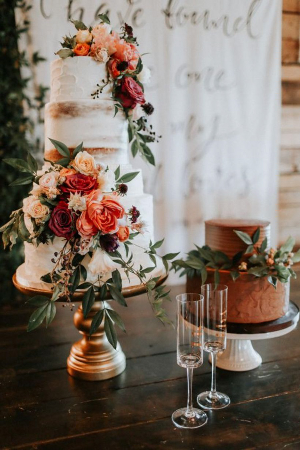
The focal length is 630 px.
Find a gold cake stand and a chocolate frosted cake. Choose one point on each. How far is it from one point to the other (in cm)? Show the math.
Gold cake stand: pixel (95, 345), depth ≈ 136.6 cm
Chocolate frosted cake: pixel (247, 285), depth ≈ 131.6 cm
Gap across the image ≈ 35.0 cm
Depth gap = 136.6 - 131.6 = 5.0 cm
Distance = √(gap across the image² + depth gap²) = √(35.0² + 5.0²) = 35.4 cm
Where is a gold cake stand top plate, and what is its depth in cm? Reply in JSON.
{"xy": [81, 293], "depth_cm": 128.8}
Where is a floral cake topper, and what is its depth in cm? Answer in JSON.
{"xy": [118, 76], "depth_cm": 136.5}
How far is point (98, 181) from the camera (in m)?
1.250
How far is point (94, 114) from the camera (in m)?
1.369
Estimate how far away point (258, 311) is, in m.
1.321
